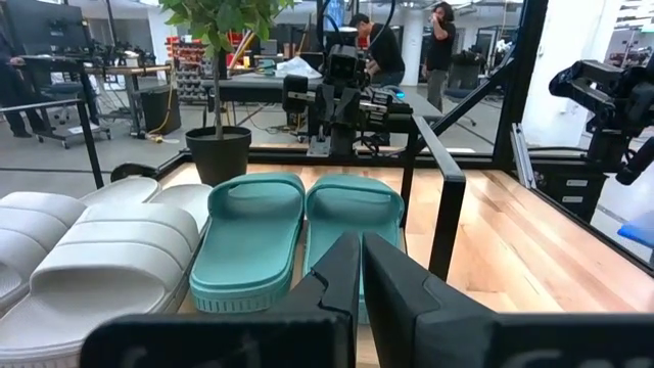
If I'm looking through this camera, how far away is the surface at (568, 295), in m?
around 0.354 meters

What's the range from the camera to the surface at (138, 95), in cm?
around 350.9 centimeters

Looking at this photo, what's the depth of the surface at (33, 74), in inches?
around 140.3 inches

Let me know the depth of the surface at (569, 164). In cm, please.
around 70.2 centimeters

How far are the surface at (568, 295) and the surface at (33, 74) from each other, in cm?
around 492.4 centimeters

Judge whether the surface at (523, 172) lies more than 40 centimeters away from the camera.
yes

